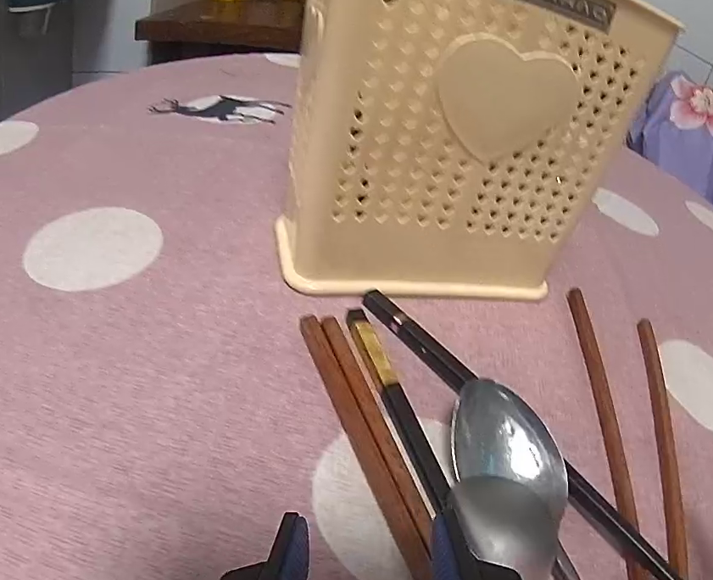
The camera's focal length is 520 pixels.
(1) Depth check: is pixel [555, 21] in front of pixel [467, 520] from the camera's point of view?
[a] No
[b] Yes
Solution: [a] No
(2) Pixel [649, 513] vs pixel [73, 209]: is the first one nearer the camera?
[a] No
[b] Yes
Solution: [b] Yes
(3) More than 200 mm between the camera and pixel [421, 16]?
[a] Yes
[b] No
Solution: [b] No
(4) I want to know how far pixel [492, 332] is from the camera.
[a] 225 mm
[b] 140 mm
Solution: [a] 225 mm
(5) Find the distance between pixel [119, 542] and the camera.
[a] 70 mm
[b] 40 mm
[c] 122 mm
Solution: [c] 122 mm
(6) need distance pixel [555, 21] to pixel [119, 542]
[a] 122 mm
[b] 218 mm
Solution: [b] 218 mm
